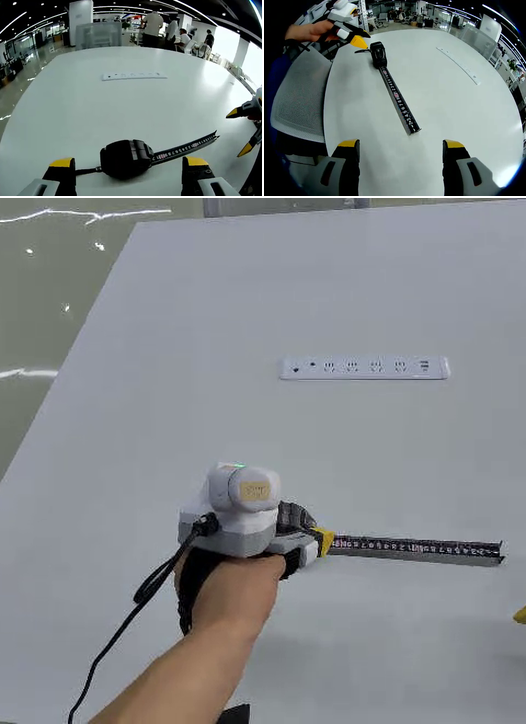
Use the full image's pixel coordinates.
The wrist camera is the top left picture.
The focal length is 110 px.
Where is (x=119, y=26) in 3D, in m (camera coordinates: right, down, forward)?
(-0.115, -0.701, 0.851)

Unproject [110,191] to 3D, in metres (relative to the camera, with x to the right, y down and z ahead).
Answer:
(-0.039, 0.167, 0.132)

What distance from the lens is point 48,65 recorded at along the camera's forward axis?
0.555 m

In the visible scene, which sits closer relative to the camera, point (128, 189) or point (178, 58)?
point (128, 189)

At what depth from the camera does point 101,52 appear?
2.167 feet

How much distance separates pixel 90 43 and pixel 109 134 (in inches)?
38.47

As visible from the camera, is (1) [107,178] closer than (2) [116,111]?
Yes

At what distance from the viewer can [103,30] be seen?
0.852m

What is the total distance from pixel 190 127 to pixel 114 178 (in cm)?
22.7

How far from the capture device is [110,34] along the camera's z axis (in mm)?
884

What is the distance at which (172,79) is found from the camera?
0.439m

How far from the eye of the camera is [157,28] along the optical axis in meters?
2.322

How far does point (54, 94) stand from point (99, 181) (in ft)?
1.097

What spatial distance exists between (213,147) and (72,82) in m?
0.530

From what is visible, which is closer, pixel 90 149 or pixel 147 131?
pixel 90 149

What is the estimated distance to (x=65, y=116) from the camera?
254mm

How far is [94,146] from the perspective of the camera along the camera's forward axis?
20.0 cm
